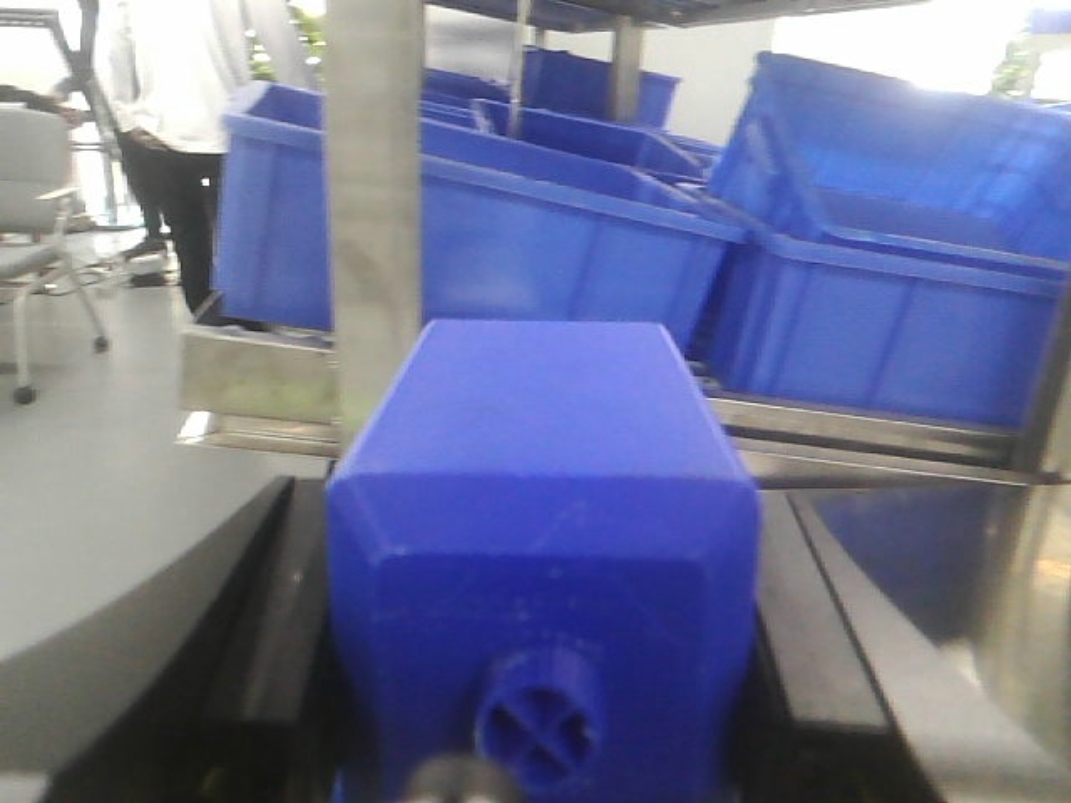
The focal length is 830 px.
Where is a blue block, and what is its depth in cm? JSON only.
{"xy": [544, 517], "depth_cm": 7.9}
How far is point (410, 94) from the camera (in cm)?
55.9
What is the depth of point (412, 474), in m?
0.082
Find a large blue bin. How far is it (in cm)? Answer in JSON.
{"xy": [538, 233], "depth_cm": 73.2}
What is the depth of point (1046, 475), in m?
0.769
